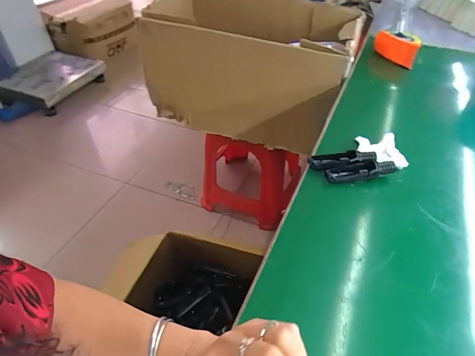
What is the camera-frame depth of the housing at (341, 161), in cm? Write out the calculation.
Edge pixels: (308, 165), (376, 154)
Real size across the view ≈ 12.4 cm
Apparent size = √((376 - 308)² + (165 - 154)²) = 69 px
Focal length ≈ 320 px
Distance from the camera = focal length × real size / apparent size = 320 × 12.4 / 69 = 57.5 cm
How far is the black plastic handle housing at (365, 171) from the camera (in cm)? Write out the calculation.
Edge pixels: (326, 179), (395, 164)
Real size across the view ≈ 12.5 cm
Apparent size = √((395 - 326)² + (179 - 164)²) = 71 px
Distance from the camera = focal length × real size / apparent size = 320 × 12.5 / 71 = 56.3 cm
